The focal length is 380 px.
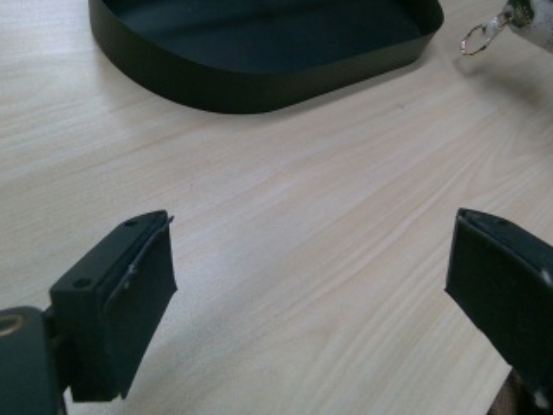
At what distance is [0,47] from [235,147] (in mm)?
130

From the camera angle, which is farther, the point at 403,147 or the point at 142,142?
the point at 403,147

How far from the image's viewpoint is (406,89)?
292mm

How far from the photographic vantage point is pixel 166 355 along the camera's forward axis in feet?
0.451

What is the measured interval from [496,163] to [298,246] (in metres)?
0.186

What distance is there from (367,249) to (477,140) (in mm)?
157

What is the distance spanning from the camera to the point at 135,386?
129 mm

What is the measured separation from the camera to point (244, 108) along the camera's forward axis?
21.5 centimetres

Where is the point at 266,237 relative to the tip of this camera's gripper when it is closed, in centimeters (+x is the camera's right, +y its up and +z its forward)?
(-1.4, -0.7, 6.5)

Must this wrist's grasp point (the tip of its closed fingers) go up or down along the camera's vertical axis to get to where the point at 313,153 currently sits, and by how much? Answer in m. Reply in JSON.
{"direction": "up", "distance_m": 0.039}

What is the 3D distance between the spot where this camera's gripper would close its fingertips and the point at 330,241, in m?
0.078

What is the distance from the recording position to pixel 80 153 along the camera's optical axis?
172mm

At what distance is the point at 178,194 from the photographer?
0.176 meters

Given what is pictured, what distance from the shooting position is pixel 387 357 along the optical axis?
16.5 cm

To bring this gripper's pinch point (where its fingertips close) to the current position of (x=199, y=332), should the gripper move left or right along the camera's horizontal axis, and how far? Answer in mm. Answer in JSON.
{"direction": "left", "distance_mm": 39}

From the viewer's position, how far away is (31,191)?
155 mm

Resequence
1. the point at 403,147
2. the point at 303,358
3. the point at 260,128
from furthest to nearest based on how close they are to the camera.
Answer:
the point at 403,147
the point at 260,128
the point at 303,358

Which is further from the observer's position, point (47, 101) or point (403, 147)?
point (403, 147)

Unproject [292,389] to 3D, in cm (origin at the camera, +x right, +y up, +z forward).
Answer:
(0.6, -7.1, 14.5)

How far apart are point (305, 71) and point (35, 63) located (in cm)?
14.3

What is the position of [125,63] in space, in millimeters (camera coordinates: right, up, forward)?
(-82, 78, 201)

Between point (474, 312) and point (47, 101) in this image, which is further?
point (47, 101)

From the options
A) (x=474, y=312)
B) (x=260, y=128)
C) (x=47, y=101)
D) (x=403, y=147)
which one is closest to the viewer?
(x=474, y=312)

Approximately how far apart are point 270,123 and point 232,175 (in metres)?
0.048

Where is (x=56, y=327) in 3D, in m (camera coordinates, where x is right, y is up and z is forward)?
(-0.039, -0.021, 0.066)

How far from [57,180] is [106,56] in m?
0.088

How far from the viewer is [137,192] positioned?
17.0 cm
